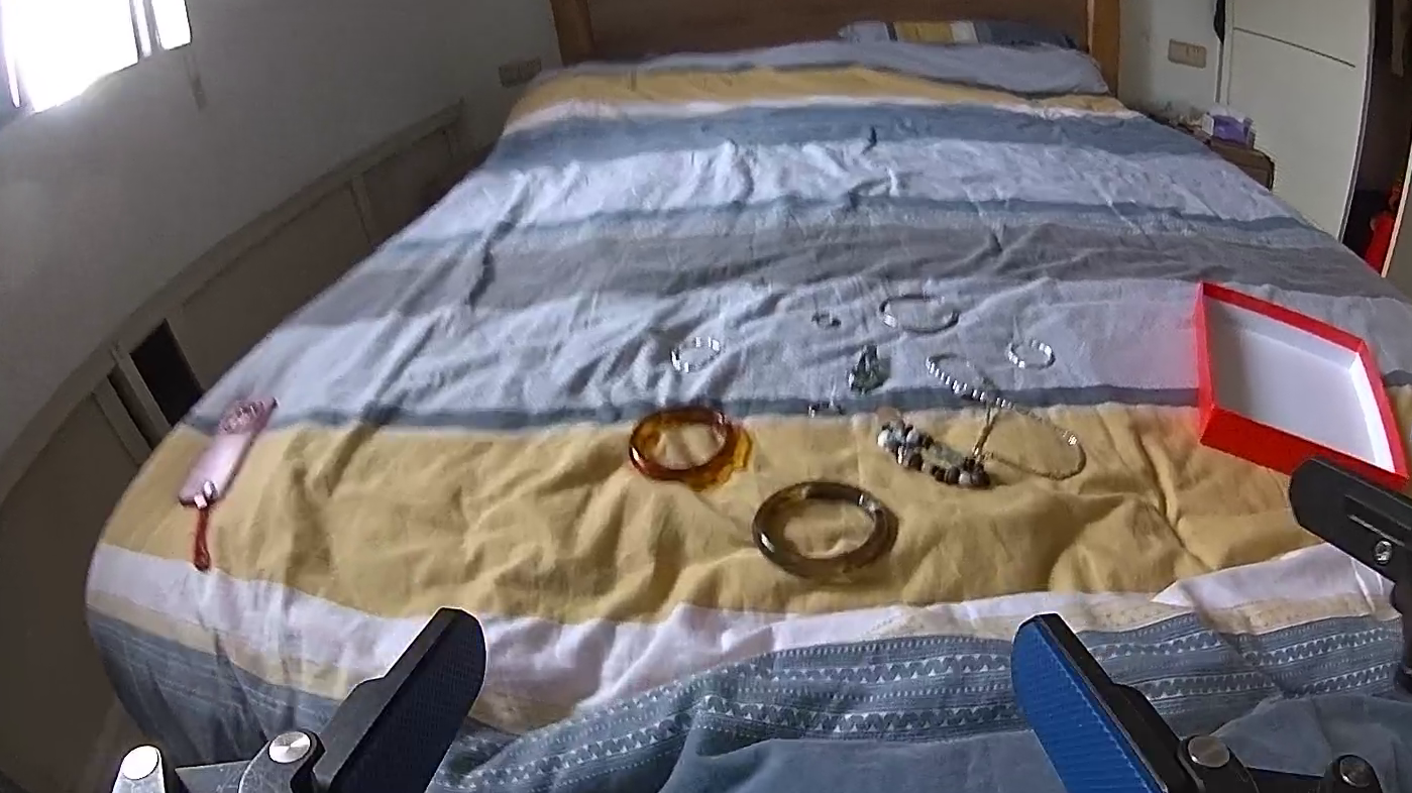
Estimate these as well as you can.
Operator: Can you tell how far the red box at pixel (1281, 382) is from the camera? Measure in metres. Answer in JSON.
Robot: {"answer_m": 0.416}
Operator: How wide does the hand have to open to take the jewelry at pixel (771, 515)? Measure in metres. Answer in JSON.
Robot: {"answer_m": 0.082}
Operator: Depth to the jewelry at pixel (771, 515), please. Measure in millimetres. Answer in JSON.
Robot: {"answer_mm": 365}
